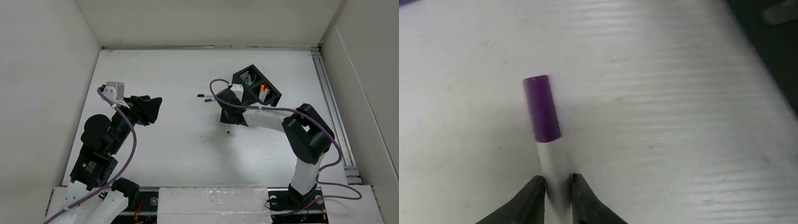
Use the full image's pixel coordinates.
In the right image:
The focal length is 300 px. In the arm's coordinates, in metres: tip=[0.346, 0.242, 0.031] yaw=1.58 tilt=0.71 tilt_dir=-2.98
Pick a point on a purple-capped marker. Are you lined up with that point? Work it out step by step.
Purple-capped marker: at (542, 109)
Where the gripper would land if lowered vertically: (558, 180)
Gap right in the image ≈ -0.006 m
Gap up in the image ≈ 0.036 m
Image right, in the arm's axes = (cos(yaw), sin(yaw)) = (cos(1.58), sin(1.58)) = (-0.009, 1.000)
Image up, in the arm's axes = (-sin(yaw), cos(yaw)) = (-1.000, -0.009)
Move = gap right · image right + gap up · image up = -0.006 · (-0.009, 1.000) + 0.036 · (-1.000, -0.009) = (-0.036, -0.006) m
Goal = tip + move = (0.346, 0.242) + (-0.036, -0.006) = (0.310, 0.236) m
Distance to move = √((-0.036)² + (-0.006)²) = 0.036 m
Lined up (within 0.02 m)? 0.036 ≥ 0.02, so no
